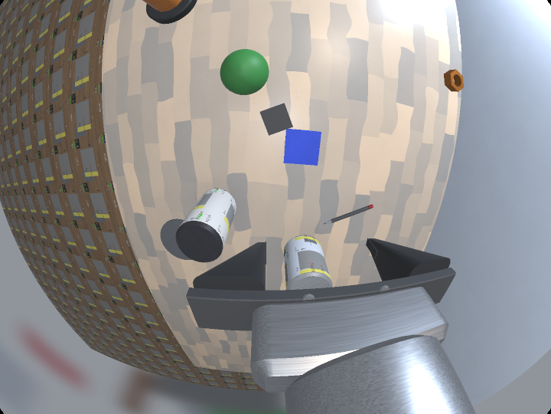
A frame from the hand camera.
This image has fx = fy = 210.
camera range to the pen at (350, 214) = 0.371 metres
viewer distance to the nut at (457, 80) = 0.248 metres
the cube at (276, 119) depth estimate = 0.274 metres
